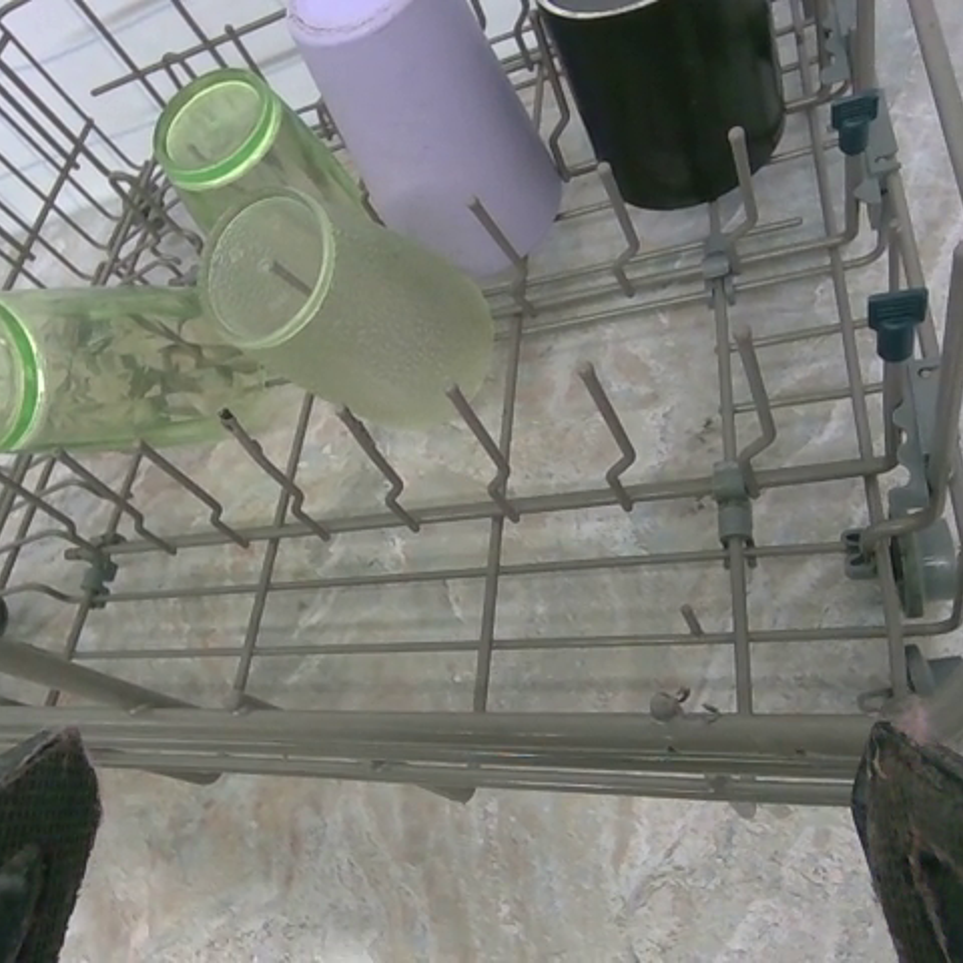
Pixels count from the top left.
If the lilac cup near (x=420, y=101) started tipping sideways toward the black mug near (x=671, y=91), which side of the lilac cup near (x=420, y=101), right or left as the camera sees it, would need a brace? Right
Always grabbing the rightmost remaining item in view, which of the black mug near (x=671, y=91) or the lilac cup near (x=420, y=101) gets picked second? The lilac cup
